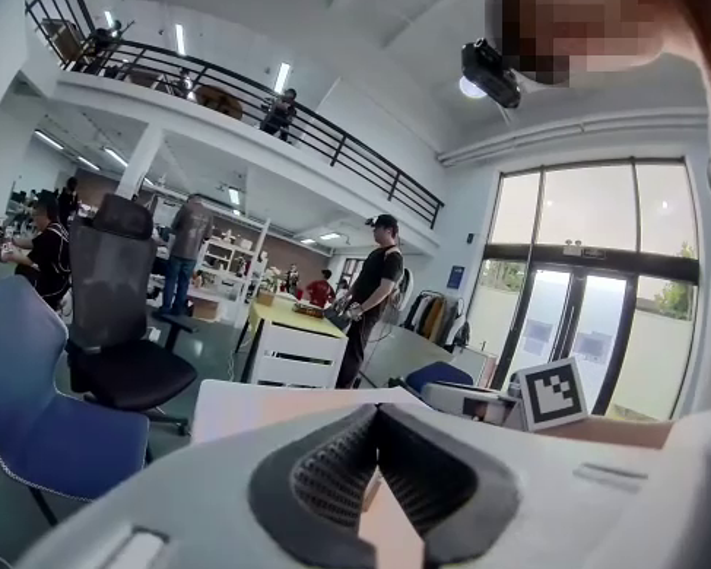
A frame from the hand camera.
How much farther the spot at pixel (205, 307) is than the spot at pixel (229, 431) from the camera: 9.3 feet.
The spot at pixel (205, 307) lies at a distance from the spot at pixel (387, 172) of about 13.1 feet.
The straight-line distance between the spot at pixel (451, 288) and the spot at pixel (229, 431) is 13.8 feet.
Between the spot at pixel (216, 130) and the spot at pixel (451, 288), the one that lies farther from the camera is the spot at pixel (451, 288).
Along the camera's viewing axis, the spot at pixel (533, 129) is 8.9 feet out.
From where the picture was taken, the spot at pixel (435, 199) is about 15.3 feet away.
